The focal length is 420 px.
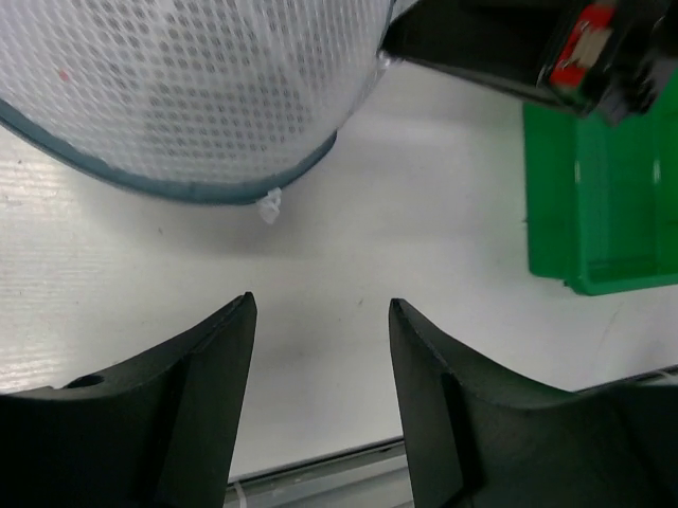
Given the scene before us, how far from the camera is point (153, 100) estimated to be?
0.431 ft

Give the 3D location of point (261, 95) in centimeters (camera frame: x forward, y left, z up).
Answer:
(14.3, 2.6, 5.6)

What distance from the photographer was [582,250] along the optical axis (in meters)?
0.337

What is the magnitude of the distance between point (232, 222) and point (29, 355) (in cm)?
13.7

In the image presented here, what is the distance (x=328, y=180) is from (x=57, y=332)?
0.197 meters

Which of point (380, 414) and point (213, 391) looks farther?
point (380, 414)

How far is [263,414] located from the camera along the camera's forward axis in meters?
0.285

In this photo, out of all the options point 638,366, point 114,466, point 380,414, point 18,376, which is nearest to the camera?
point 114,466

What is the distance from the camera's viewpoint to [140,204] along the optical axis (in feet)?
0.829

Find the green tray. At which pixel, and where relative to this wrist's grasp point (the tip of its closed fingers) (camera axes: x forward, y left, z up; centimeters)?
(604, 202), offset (29.7, -29.6, 7.7)

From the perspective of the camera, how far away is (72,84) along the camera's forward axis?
124 mm

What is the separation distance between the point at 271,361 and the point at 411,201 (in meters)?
0.166

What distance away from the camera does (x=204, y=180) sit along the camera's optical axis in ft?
0.509

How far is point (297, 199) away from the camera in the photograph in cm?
29.6

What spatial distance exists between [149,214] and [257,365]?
0.122 meters

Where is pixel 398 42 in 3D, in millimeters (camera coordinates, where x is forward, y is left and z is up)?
(177, -26, 92)

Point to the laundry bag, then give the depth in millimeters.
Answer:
[192,95], 135 millimeters

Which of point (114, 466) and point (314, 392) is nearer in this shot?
point (114, 466)

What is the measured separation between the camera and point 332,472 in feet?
0.994
